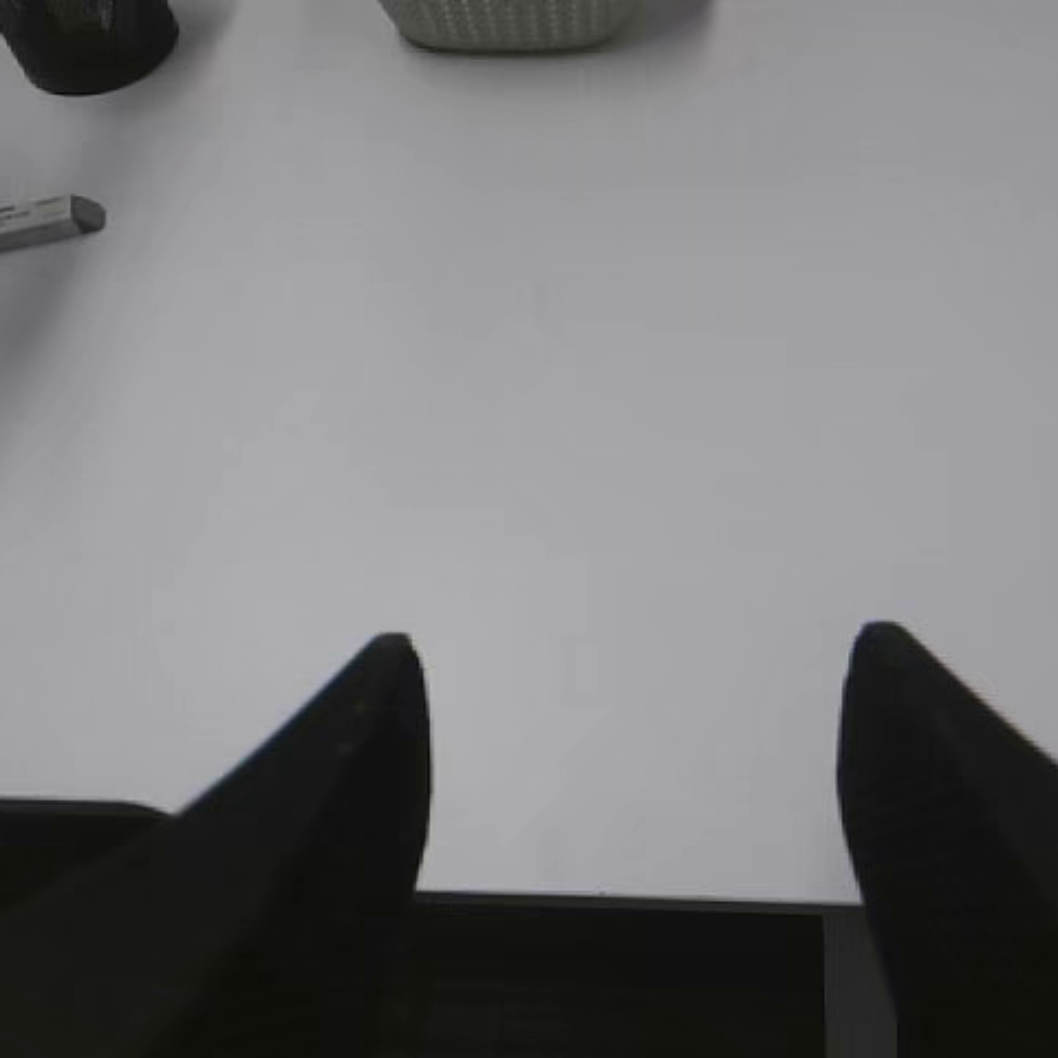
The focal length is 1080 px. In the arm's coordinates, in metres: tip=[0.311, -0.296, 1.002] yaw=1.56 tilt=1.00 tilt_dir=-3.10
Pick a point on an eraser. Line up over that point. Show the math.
Eraser: pixel (51, 219)
Where the gripper would land: (689, 1004)
Error right in the picture ≈ -0.258 m
Error up in the picture ≈ 0.309 m
Picture right, in the arm's axes = (cos(yaw), sin(yaw)) = (cos(1.56), sin(1.56)) = (0.011, 1.000)
Picture up, in the arm's axes = (-sin(yaw), cos(yaw)) = (-1.000, 0.011)
Move = error right × picture right + error up × picture up = -0.258 × (0.011, 1.000) + 0.309 × (-1.000, 0.011) = (-0.312, -0.255) m
New position = tip + move = (0.311, -0.296) + (-0.312, -0.255) = (-0.001, -0.551) m
Length of the move = √((-0.312)² + (-0.255)²) = 0.403 m
Lined up before the move (within 0.02 m)? 0.403 ≥ 0.02, so no
